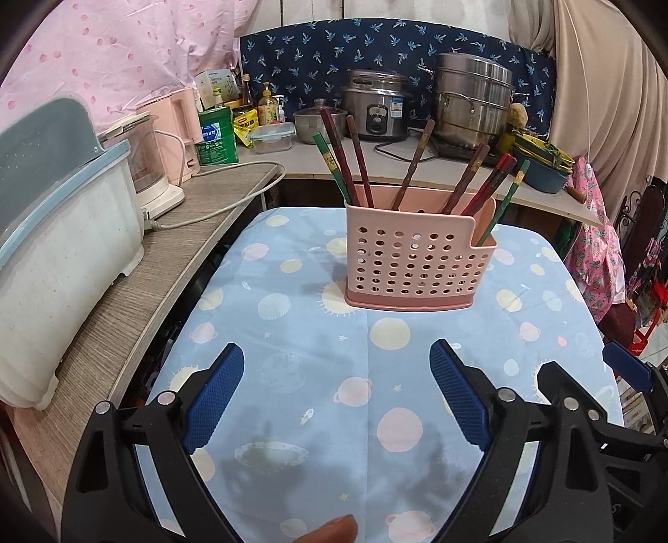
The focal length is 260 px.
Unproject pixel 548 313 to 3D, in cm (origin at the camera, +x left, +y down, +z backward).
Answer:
(-34.4, 6.9, -30.4)

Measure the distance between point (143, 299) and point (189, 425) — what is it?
0.982ft

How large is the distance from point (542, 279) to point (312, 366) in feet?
1.397

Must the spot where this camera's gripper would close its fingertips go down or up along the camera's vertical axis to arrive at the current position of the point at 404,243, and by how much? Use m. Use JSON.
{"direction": "up", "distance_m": 0.064}

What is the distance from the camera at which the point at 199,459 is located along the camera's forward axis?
7.45 inches

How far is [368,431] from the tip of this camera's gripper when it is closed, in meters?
0.160

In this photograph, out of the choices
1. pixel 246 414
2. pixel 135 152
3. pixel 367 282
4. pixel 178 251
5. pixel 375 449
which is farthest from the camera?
pixel 135 152

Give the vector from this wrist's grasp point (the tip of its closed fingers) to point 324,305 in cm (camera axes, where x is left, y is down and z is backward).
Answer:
(1.4, 1.2, -21.6)

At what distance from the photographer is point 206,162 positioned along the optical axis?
630mm

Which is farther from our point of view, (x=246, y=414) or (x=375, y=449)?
(x=246, y=414)

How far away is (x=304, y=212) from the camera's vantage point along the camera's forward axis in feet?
1.743

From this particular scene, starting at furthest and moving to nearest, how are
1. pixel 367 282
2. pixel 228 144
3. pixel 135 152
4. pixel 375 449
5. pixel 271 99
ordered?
pixel 271 99 > pixel 228 144 > pixel 135 152 > pixel 367 282 > pixel 375 449

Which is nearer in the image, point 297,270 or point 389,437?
point 389,437

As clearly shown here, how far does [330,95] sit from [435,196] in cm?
98.2

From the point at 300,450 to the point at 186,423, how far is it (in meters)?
0.198

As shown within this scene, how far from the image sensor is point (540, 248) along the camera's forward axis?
43.0 cm

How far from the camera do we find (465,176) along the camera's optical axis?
0.867ft

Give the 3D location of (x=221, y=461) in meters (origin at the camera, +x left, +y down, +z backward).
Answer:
(0.117, 0.196, -0.192)

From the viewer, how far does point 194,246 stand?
0.353 metres

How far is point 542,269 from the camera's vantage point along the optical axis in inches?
14.92

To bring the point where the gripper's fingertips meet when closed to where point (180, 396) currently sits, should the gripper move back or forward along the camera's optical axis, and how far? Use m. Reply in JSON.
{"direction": "back", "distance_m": 0.061}

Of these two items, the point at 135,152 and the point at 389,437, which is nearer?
the point at 389,437

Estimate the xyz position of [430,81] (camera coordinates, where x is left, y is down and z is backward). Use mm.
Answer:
(-415, -824, -833)

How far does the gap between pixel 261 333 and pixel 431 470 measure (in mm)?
257

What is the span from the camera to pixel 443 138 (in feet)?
2.385

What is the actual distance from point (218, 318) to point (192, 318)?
0.044 m

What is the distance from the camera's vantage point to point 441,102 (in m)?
0.646
